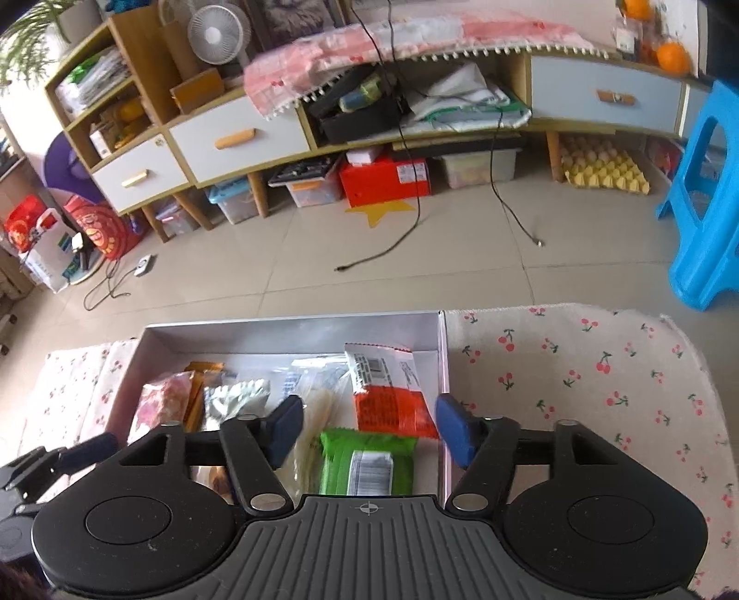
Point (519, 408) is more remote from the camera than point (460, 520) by 15 centimetres.
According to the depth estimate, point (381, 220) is 85 centimetres from the camera.
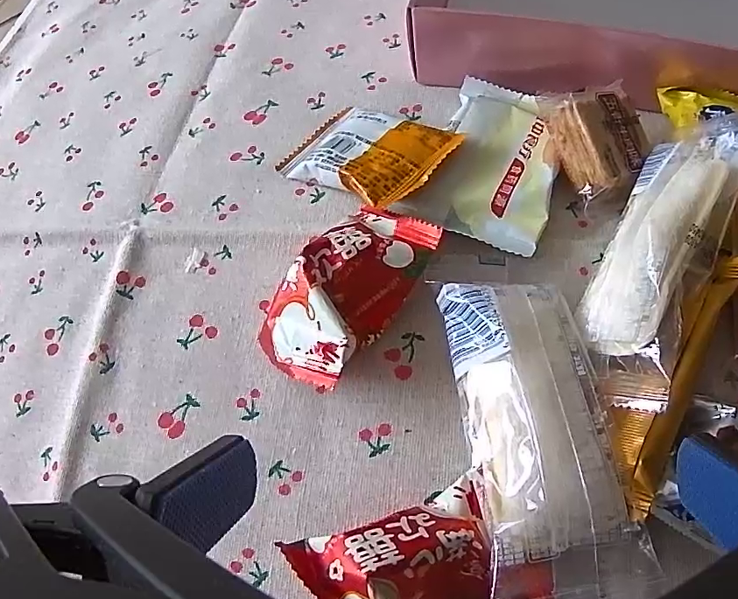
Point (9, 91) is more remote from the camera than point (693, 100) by 11 centimetres.
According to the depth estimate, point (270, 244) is 26 centimetres from the camera.
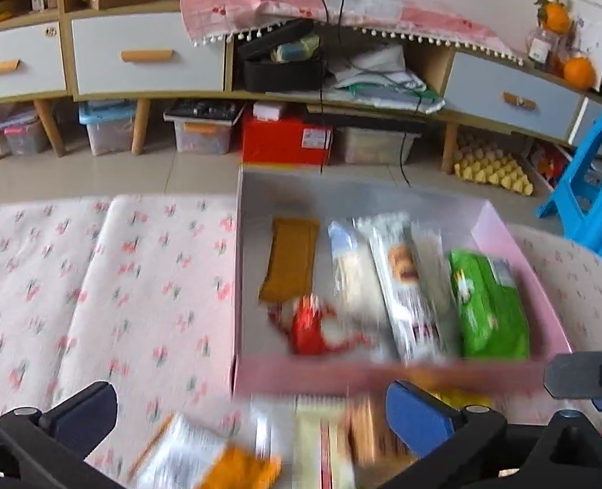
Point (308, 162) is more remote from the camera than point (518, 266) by 75 centimetres.
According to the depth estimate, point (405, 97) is 97 centimetres from the camera.
